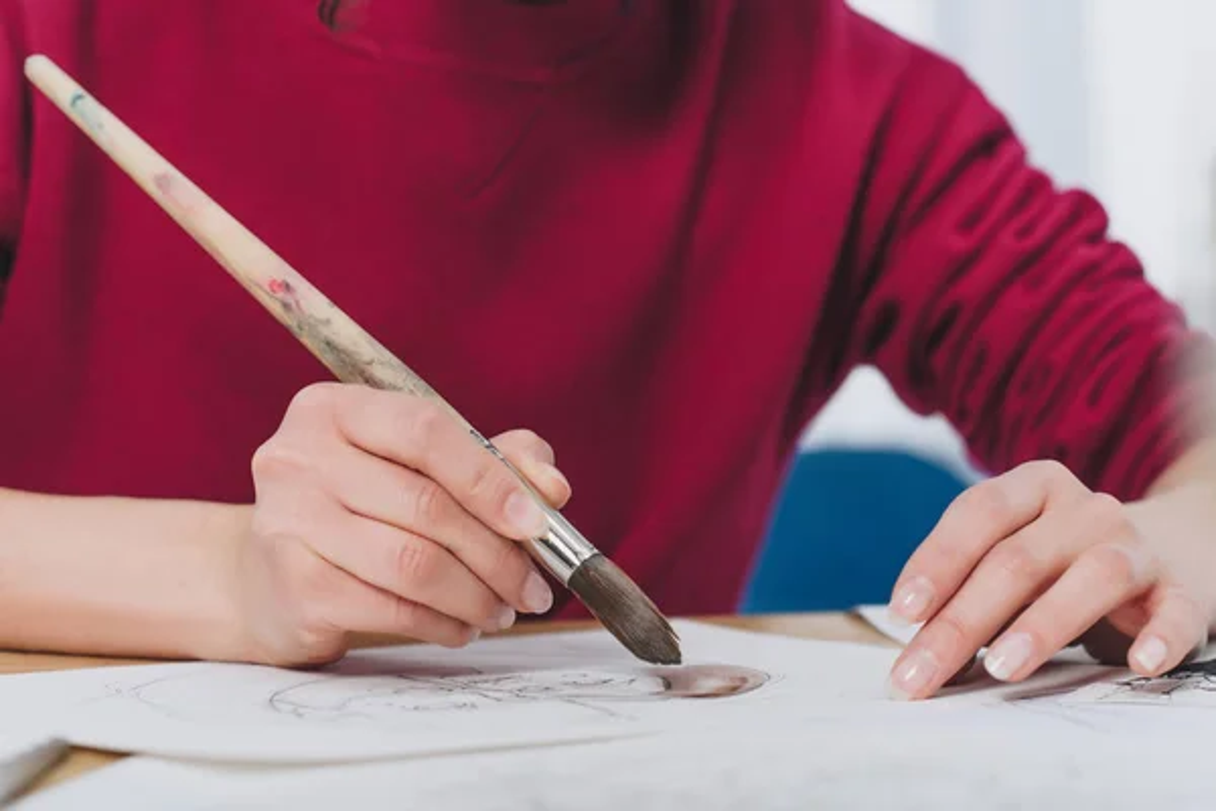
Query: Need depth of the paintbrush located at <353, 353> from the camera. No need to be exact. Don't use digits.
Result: Twenty-five inches.
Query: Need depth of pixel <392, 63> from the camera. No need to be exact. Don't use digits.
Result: Thirty-four inches.
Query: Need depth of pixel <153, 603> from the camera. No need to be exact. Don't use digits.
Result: Twenty-seven inches.
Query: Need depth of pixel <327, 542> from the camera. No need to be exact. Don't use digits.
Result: Twenty-five inches.
